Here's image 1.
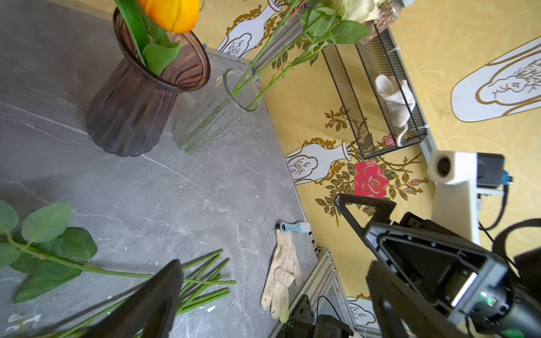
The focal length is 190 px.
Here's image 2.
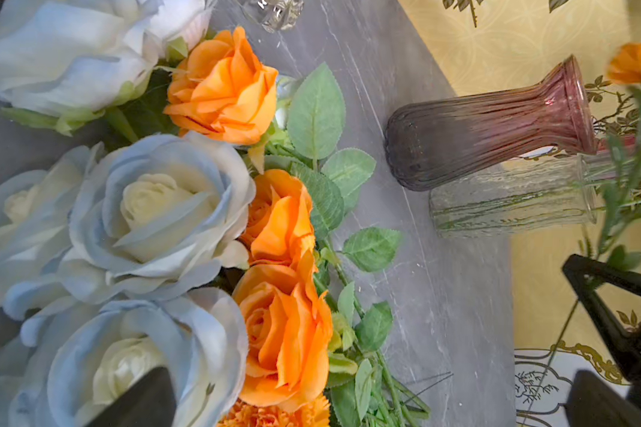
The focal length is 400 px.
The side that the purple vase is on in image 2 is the right.
